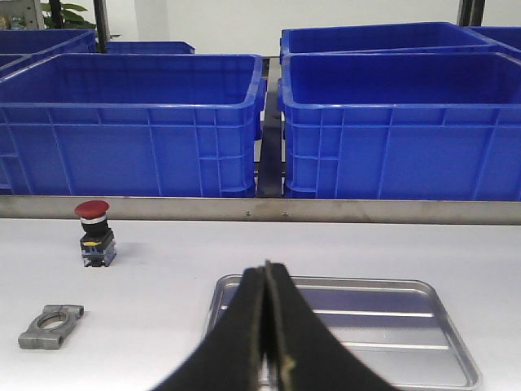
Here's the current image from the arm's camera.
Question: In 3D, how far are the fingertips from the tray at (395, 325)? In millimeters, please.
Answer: approx 322 mm

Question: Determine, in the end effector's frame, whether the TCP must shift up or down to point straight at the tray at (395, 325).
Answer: down

